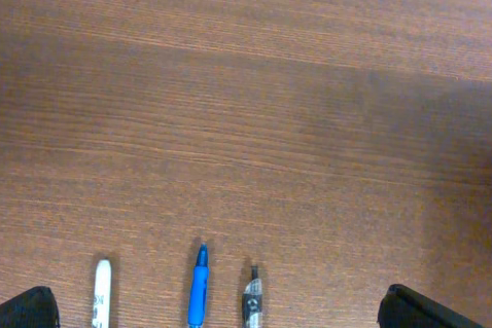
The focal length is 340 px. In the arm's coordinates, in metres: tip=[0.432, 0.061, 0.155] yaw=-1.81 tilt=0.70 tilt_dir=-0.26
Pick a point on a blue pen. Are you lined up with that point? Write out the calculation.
Blue pen: at (201, 271)
Where the gripper would land, going straight down: (218, 283)
Offset right in the image ~ -0.013 m
Offset up in the image ~ 0.008 m
Image right, in the arm's axes = (cos(yaw), sin(yaw)) = (cos(-1.81), sin(-1.81)) = (-0.237, -0.972)
Image up, in the arm's axes = (-sin(yaw), cos(yaw)) = (0.972, -0.237)
Move = offset right * image right + offset up * image up = -0.013 * (-0.237, -0.972) + 0.008 * (0.972, -0.237) = (0.011, 0.011) m
Goal = tip + move = (0.432, 0.061) + (0.011, 0.011) = (0.443, 0.072) m
Distance to move = sqrt(0.011**2 + 0.011**2) = 0.016 m
Lined up (within 0.02 m)? 0.016 < 0.02, so yes
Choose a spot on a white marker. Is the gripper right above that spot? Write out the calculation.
White marker: at (103, 272)
Where the gripper would land, going straight down: (218, 283)
Offset right in the image ~ -0.085 m
Offset up in the image ~ 0.006 m
Image right, in the arm's axes = (cos(yaw), sin(yaw)) = (cos(-1.81), sin(-1.81)) = (-0.237, -0.972)
Image up, in the arm's axes = (-sin(yaw), cos(yaw)) = (0.972, -0.237)
Move = offset right * image right + offset up * image up = -0.085 * (-0.237, -0.972) + 0.006 * (0.972, -0.237) = (0.026, 0.081) m
Goal = tip + move = (0.432, 0.061) + (0.026, 0.081) = (0.458, 0.142) m
Distance to move = sqrt(0.026**2 + 0.081**2) = 0.085 m
Lined up (within 0.02 m)? 0.085 >= 0.02, so no
